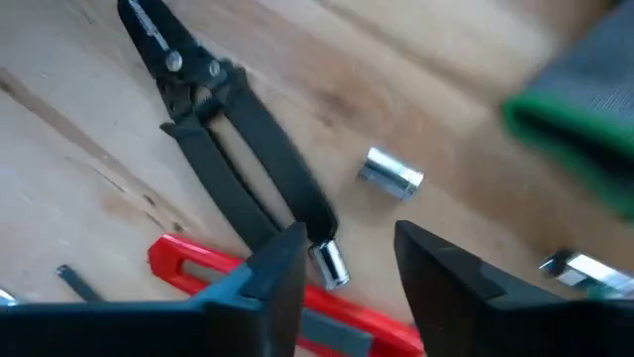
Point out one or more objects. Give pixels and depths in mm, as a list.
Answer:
- pliers (211, 166): 158 mm

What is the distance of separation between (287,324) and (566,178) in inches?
5.61

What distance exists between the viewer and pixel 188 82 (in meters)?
0.159

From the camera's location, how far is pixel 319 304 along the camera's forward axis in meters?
0.153

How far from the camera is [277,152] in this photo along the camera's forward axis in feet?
0.501

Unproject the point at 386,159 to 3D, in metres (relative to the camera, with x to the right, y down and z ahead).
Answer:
(0.031, -0.010, 0.155)

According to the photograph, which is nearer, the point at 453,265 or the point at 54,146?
the point at 453,265

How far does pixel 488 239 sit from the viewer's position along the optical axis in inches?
5.91

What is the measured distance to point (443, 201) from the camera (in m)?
0.153

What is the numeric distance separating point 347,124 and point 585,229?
0.120 metres

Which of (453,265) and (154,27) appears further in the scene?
(154,27)

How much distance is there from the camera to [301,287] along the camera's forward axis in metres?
0.093

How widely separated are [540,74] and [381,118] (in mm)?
74

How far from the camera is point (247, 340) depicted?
50 mm

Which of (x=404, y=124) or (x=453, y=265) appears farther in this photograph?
(x=404, y=124)

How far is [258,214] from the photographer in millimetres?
155

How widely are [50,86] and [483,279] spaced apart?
22.8cm

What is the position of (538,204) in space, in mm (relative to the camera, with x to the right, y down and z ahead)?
(100, 12, 147)
